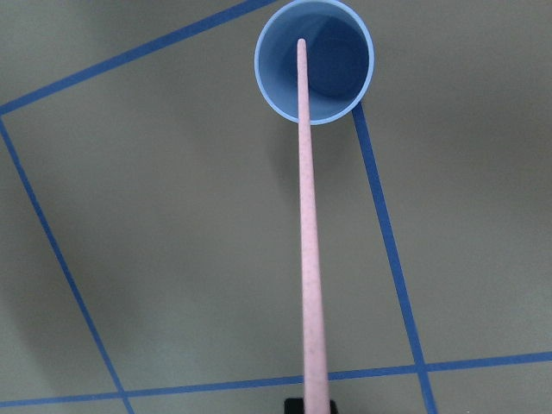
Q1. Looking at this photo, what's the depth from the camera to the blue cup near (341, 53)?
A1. About 13.8 in.

